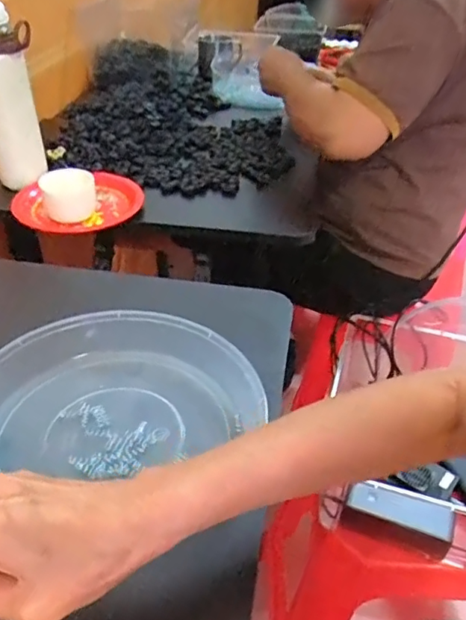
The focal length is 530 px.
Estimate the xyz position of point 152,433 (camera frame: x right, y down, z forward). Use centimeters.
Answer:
(-6.5, 10.0, 42.4)

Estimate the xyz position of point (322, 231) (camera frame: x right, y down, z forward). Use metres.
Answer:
(0.150, -0.131, 0.905)

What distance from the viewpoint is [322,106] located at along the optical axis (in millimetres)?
799

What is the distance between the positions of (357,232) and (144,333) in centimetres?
53.3

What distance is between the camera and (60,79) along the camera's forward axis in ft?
3.68

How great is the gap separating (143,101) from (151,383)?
2.039ft

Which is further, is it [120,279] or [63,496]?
[120,279]

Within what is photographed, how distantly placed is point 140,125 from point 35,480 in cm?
73.0

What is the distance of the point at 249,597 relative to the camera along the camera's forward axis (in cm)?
32.9

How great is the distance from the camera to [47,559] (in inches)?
9.30

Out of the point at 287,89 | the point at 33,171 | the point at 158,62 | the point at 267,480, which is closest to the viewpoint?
the point at 267,480

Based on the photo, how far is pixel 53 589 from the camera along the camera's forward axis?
235mm

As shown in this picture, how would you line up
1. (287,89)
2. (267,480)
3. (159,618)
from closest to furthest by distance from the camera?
(267,480)
(159,618)
(287,89)

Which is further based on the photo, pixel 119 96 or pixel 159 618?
pixel 119 96

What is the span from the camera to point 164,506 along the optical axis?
0.26m

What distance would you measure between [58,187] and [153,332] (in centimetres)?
30.6

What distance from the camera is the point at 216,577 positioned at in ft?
1.09

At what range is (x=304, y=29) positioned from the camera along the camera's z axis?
7.803ft

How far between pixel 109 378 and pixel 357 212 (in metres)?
0.58

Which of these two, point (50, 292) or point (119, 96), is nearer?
point (50, 292)

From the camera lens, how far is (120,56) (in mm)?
1163

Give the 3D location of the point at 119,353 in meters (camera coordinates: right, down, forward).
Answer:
(-0.105, 0.040, 0.487)

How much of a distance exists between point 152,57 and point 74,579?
3.757 feet
